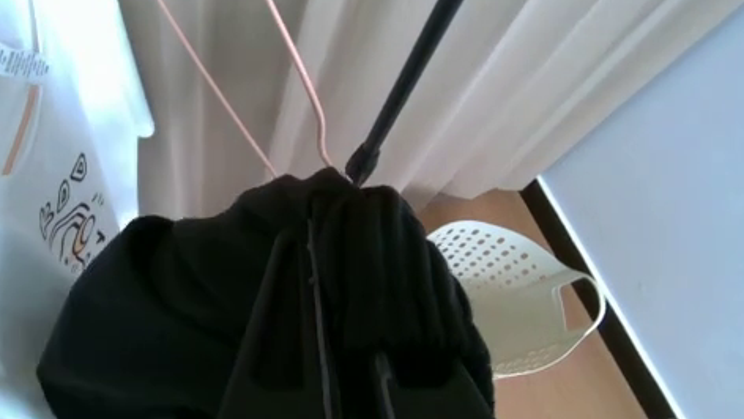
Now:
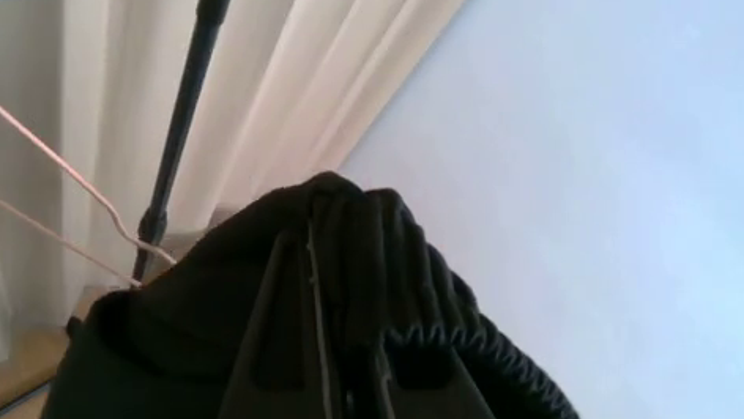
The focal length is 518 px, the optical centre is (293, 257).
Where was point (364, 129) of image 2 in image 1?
[592, 131]
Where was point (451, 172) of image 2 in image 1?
[695, 194]
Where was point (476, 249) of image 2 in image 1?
[706, 292]
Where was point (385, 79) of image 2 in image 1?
[635, 73]
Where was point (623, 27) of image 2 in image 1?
out of view
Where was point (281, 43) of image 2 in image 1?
[532, 5]
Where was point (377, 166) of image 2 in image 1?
[597, 174]
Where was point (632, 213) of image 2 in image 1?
out of view
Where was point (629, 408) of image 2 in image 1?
out of view
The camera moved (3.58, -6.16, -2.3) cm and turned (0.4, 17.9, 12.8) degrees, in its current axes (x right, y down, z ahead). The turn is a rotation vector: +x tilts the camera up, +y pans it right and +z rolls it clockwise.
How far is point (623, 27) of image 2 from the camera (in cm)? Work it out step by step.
In image 1: out of view, so can't triangulate
Estimated depth: about 100.2 cm
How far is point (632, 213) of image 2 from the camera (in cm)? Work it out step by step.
In image 1: out of view, so can't triangulate
Estimated depth: about 114.0 cm
